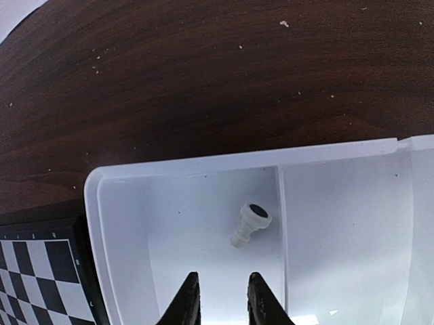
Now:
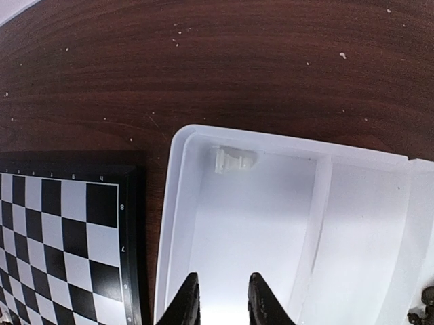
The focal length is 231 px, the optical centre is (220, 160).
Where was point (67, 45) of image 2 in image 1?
[10, 100]
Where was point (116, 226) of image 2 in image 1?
[78, 282]
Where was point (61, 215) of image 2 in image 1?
[35, 275]
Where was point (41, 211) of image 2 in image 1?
[19, 273]
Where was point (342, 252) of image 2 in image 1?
[336, 272]
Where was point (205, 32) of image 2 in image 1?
[122, 48]
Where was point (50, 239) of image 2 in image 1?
[34, 299]
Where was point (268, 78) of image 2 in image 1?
[196, 79]
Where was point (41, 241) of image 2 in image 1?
[28, 301]
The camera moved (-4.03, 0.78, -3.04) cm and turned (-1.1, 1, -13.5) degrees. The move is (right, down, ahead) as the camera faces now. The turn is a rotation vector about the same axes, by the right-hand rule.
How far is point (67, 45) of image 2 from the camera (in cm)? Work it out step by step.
Same point in image 1: (10, 100)
Lens distortion: too large to triangulate
Depth ≈ 20.3 cm
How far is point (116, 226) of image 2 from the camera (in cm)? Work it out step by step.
Same point in image 1: (78, 282)
Lens distortion: too large to triangulate
Depth ≈ 15.3 cm
